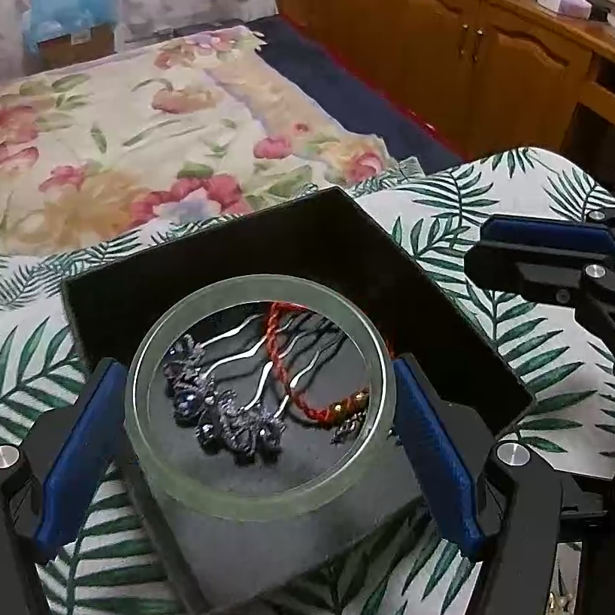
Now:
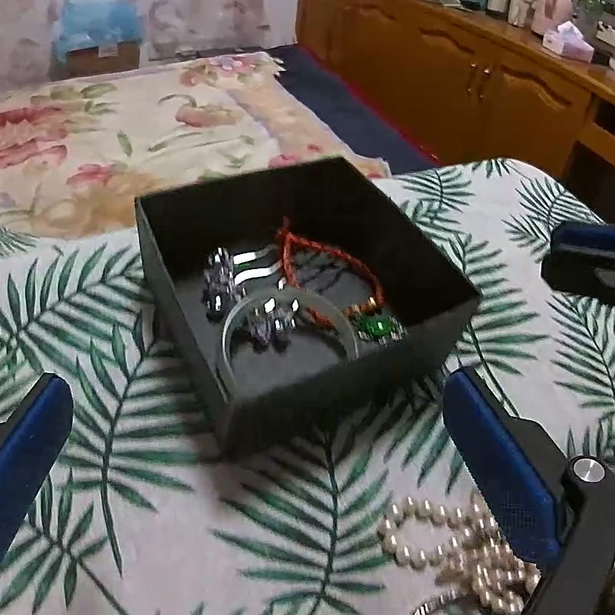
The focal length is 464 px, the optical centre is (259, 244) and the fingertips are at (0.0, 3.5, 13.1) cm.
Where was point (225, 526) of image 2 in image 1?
out of view
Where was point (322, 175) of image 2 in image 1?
[312, 211]
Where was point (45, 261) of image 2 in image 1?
out of view
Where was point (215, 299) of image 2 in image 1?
[182, 399]
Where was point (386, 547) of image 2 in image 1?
out of view
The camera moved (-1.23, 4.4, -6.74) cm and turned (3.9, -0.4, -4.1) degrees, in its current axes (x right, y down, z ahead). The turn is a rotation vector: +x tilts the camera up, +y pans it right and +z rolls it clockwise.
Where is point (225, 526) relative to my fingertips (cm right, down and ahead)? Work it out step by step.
Same point in image 1: out of view, so can't triangulate
Depth: about 16.4 cm
Right of the camera: about -1.4 cm
Down from the camera: about 11.5 cm
Offset = (right, down, depth) - fingertips = (-1.4, 11.5, 16.4) - (0.0, 3.5, 13.1) = (-1.4, 8.0, 3.3) cm
Is that point where the fingertips would close? no
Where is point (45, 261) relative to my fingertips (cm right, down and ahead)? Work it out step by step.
Same point in image 1: out of view, so can't triangulate
Depth: about 26.3 cm
Right of the camera: about -13.1 cm
Down from the camera: about 1.0 cm
Offset = (right, down, depth) - fingertips = (-13.1, 1.0, 26.3) - (0.0, 3.5, 13.1) = (-13.1, -2.5, 13.2) cm
Is that point where the fingertips would close? no
